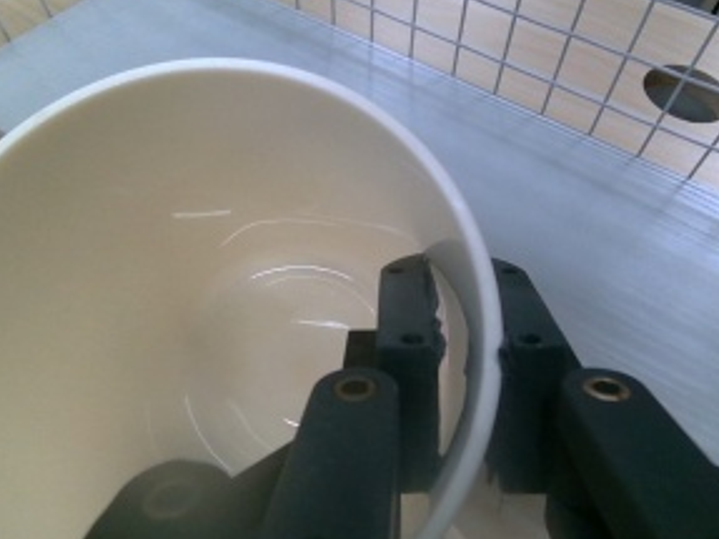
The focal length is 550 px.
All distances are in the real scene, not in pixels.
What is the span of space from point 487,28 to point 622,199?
5.78 inches

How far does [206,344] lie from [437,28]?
9.40 inches

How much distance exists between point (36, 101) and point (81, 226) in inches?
7.15

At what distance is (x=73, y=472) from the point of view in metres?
0.12

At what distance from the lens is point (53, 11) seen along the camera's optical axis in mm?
337

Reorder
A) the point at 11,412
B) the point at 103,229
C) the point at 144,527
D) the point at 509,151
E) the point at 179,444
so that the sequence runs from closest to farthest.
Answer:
the point at 144,527 < the point at 11,412 < the point at 103,229 < the point at 179,444 < the point at 509,151

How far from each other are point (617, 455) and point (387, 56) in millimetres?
271

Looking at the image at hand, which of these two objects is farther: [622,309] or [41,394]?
[622,309]

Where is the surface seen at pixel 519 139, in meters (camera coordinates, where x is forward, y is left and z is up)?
(0.257, -0.078, 0.063)

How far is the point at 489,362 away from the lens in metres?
0.08

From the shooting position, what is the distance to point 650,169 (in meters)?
0.25

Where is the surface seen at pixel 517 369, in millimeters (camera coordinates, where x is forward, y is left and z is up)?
(75, -22, -14)

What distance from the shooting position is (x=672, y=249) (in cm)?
22.1

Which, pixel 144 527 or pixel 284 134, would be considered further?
pixel 284 134

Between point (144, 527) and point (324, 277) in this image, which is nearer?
point (144, 527)

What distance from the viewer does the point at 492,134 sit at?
0.26 meters

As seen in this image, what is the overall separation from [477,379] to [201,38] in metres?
0.28

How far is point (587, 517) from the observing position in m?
0.07

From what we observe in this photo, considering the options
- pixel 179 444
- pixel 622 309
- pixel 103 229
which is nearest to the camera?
pixel 103 229

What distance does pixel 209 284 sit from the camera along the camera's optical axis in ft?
0.58

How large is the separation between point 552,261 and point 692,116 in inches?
5.96

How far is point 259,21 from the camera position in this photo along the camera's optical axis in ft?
1.01

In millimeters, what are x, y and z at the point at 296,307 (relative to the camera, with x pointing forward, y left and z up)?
(179, 20, -12)
